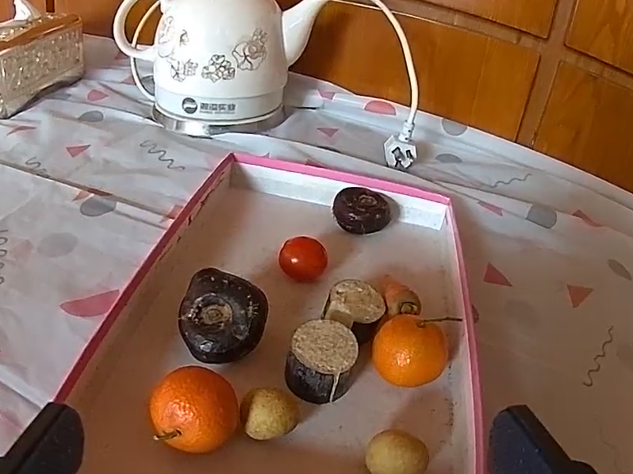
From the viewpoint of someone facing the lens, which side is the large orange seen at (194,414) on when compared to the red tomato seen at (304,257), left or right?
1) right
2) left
1

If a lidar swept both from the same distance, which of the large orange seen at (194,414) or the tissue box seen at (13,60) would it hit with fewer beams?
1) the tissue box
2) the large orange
2

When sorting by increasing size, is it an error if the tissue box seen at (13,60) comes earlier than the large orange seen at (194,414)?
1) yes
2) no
1

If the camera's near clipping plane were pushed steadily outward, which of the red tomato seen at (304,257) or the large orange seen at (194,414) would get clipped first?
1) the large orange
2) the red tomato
1

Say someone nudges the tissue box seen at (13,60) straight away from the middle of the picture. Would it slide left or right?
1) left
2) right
1

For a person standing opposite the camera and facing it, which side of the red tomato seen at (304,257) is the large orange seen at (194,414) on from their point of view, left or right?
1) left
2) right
2

